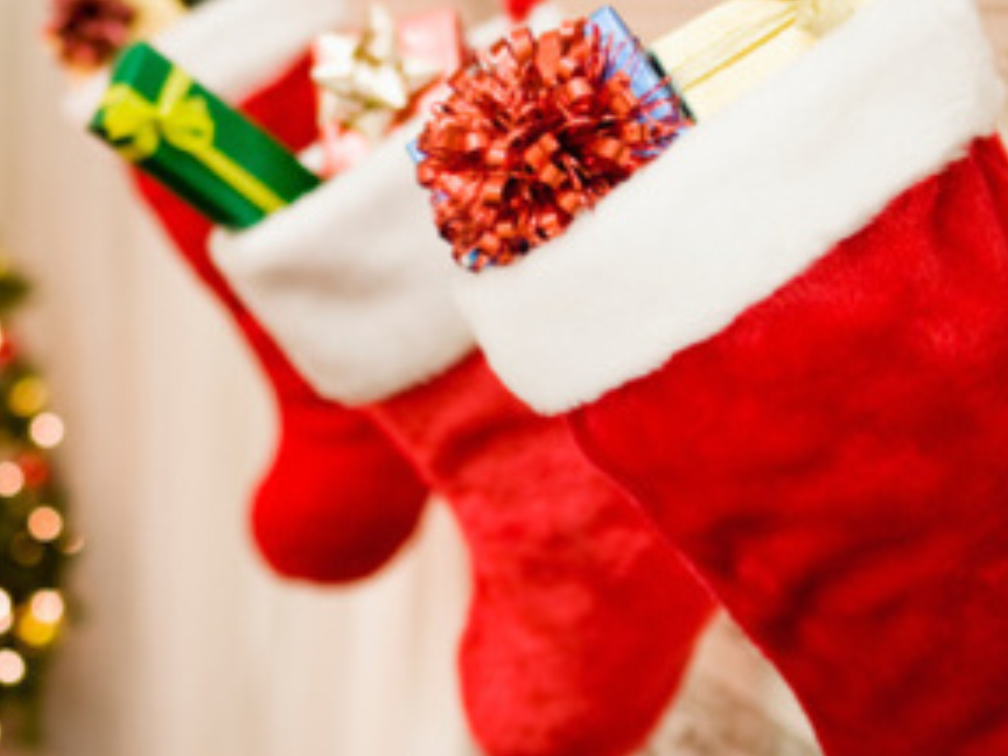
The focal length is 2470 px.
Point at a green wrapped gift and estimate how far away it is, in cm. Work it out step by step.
Position in the image: (197, 141)
Edges: (110, 85), (285, 204)
Apparent size = sqrt((285 - 110)^2 + (204 - 85)^2) = 212 px
True size: about 10.1 cm
Distance = focal length * true size / apparent size = 2470 * 10.1 / 212 = 117.7 cm
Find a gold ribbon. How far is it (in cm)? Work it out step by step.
Position in the image: (176, 134)
Edges: (106, 89), (281, 201)
Apparent size = sqrt((281 - 106)^2 + (201 - 89)^2) = 208 px
True size: about 9.7 cm
Distance = focal length * true size / apparent size = 2470 * 9.7 / 208 = 115.2 cm
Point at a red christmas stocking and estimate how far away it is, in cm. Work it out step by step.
Position in the image: (495, 474)
Edges: (313, 194), (642, 740)
Apparent size = sqrt((642 - 313)^2 + (740 - 194)^2) = 637 px
True size: about 31.5 cm
Distance = focal length * true size / apparent size = 2470 * 31.5 / 637 = 122.1 cm
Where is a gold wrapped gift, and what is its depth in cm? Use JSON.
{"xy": [768, 19], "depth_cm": 101.4}
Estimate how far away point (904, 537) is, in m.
1.001
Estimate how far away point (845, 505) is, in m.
0.998
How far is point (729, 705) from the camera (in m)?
1.437
